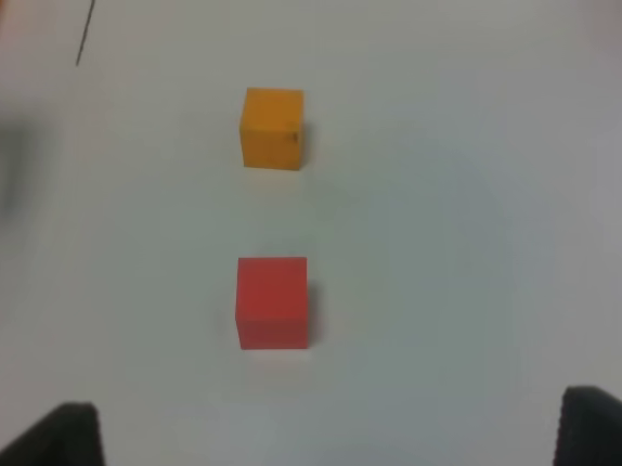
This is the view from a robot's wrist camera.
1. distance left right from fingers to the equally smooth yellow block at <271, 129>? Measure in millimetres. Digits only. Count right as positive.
-12
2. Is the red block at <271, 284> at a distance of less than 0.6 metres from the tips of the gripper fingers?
Yes.
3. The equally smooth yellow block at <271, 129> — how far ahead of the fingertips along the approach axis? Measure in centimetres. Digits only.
34.7
